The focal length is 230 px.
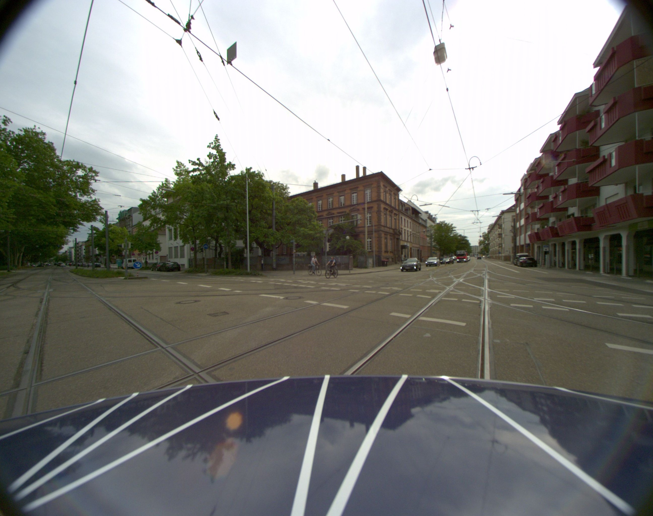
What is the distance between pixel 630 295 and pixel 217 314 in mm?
14657

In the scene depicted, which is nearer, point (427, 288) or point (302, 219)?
point (427, 288)

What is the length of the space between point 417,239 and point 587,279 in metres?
49.9

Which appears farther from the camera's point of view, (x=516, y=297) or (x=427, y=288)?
(x=427, y=288)

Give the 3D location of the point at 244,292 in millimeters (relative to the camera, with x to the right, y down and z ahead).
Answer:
(-4169, 1595, 11527)

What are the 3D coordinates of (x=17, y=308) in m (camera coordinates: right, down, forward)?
(-11.36, 1.74, 8.40)

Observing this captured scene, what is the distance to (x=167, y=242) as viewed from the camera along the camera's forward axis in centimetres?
4838

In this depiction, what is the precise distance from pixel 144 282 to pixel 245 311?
49.4 feet

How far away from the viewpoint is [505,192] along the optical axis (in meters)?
26.3

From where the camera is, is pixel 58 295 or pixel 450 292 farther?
pixel 58 295

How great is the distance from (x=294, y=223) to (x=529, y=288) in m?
22.0

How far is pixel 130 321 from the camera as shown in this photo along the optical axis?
6.37 meters

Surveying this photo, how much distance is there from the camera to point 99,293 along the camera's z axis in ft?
38.8

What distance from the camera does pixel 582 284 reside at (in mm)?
11931

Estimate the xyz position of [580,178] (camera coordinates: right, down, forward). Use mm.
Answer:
(23792, -7768, 21593)

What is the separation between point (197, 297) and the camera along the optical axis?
995cm

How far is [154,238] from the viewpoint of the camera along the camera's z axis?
146ft

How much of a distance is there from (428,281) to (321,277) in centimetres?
924

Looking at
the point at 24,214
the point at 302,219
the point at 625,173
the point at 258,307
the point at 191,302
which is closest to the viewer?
the point at 258,307

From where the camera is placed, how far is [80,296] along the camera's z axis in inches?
434

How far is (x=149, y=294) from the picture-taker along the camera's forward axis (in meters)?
11.3

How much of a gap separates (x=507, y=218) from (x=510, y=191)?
55751 mm

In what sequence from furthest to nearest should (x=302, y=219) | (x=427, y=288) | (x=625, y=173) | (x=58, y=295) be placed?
(x=302, y=219) → (x=625, y=173) → (x=58, y=295) → (x=427, y=288)
